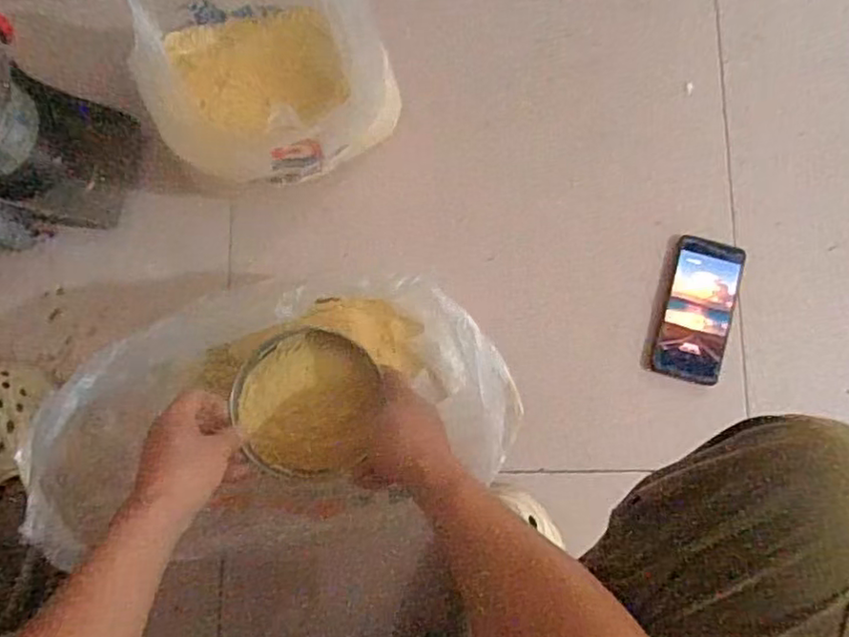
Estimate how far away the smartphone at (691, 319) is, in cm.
73.1
